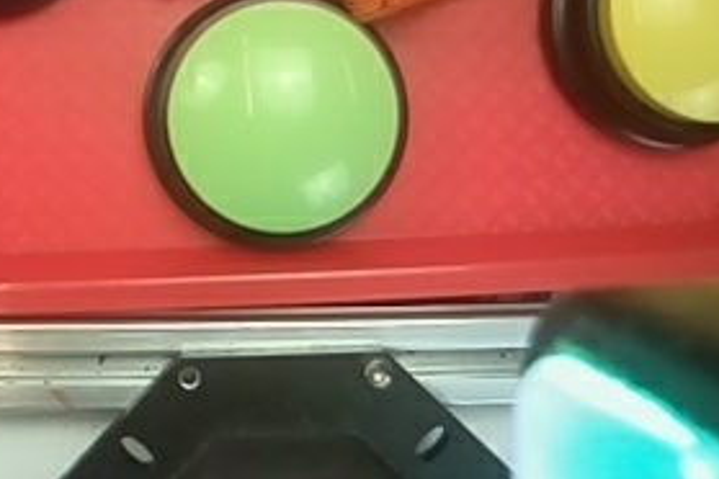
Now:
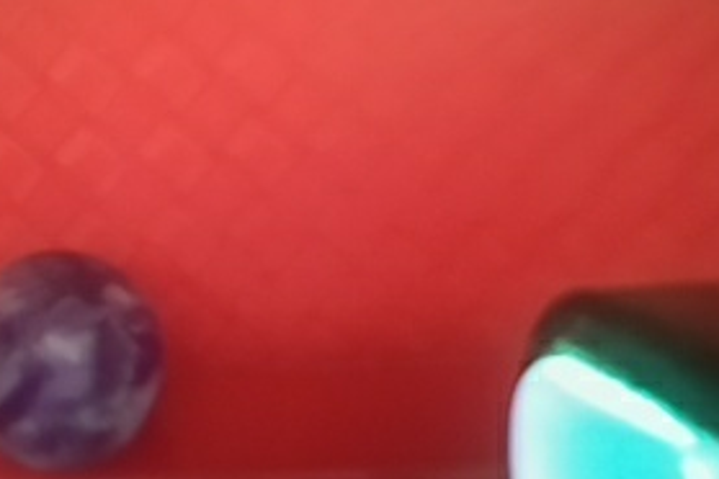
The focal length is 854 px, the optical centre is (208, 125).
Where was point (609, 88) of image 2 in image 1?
[45, 143]
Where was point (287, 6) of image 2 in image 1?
out of view
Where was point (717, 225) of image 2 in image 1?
[88, 197]
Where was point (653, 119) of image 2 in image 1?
[62, 155]
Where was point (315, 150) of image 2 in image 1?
out of view
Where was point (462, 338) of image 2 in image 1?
out of view
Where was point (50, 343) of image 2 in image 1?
out of view
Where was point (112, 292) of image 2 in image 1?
out of view
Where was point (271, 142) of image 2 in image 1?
out of view
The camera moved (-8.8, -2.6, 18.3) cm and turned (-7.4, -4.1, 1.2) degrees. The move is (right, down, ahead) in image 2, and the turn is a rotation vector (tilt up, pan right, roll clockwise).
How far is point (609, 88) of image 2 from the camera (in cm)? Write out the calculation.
In image 1: (45, 143)
Lens distortion: small
Corrected for the turn = (45, 143) rotated by (7.4, 4.1, -1.2) degrees = (106, 35)
Shift in x = 106 - 609 = -503 px
Pixels from centre = 106 - 208 = -102 px
Depth = (focal length * move right - pixels from centre * move ahead) / shift = (854 * (-8.8) - (-102) * 18.3) / (-503) = (-7515.2 - (-1866.6)) / (-503) = -5648.6 / (-503) = 11.2 cm
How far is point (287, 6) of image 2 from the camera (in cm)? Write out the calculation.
In image 1: out of view, so can't triangulate
Estimated depth ~ 11.3 cm
